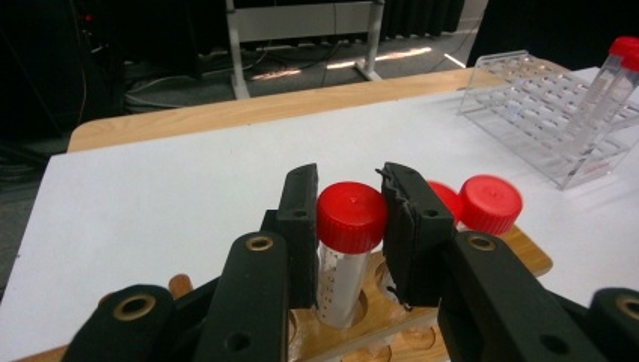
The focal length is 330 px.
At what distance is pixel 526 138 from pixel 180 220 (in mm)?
378

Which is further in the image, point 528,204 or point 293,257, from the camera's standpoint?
point 528,204

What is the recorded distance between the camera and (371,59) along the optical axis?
5.938 feet

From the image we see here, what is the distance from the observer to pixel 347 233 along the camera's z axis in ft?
0.28

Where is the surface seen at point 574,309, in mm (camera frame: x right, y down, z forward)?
(50, 25, 63)

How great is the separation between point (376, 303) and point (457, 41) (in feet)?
8.81

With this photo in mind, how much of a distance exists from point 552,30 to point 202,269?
150.4 centimetres

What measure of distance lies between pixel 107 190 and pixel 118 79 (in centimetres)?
161.8

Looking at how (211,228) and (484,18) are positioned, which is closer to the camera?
(211,228)

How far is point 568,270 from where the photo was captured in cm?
25.2

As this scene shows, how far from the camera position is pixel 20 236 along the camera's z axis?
39.04 inches

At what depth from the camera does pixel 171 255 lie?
0.806 ft

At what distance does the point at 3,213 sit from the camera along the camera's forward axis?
3.437ft

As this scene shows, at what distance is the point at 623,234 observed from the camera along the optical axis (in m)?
0.28

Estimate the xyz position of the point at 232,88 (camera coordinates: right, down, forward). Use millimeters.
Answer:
(-464, -501, 1747)

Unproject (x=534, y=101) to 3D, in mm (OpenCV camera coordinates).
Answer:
(212, -79, 321)

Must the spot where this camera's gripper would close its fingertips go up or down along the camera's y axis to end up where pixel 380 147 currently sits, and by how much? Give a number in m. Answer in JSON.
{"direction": "up", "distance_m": 0.046}

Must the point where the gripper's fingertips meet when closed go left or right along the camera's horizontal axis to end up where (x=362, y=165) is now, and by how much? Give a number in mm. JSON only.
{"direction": "right", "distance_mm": 34}

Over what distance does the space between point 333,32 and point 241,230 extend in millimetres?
1671

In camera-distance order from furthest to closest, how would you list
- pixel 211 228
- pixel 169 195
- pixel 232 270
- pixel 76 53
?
pixel 76 53 > pixel 169 195 > pixel 211 228 > pixel 232 270

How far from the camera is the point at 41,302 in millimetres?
214

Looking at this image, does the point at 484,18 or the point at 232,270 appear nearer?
the point at 232,270

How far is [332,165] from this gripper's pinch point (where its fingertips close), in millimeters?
221

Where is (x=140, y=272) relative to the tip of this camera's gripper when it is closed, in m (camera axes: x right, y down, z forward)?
(-0.138, 0.057, 0.120)

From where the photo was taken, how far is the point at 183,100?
5.388 feet

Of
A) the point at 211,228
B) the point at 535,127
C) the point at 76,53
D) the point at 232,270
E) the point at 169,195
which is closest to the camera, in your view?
the point at 232,270

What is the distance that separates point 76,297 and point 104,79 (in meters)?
1.43
